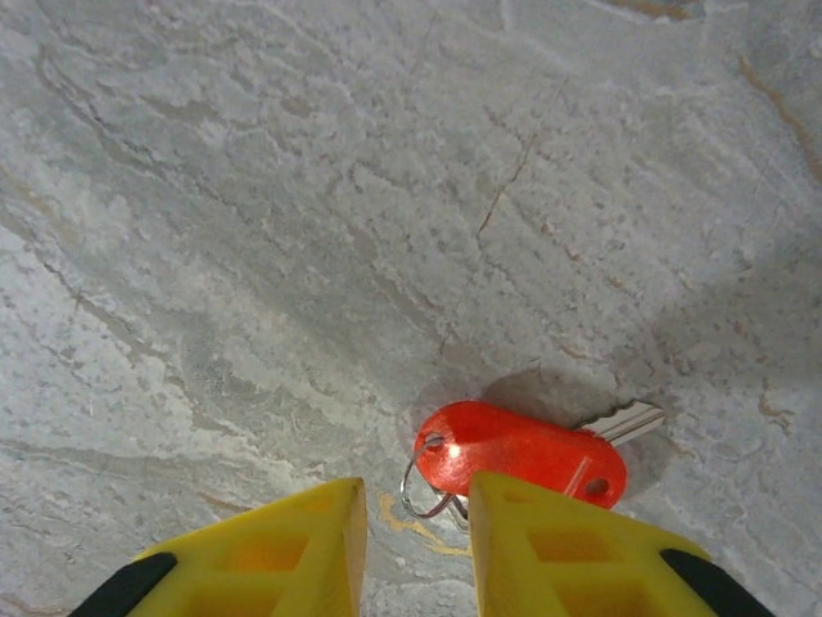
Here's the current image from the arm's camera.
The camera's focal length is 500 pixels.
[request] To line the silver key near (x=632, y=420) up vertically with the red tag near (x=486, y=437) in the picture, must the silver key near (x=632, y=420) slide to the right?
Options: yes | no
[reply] no
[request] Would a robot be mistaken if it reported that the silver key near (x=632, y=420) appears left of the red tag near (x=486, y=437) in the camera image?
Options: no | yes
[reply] yes
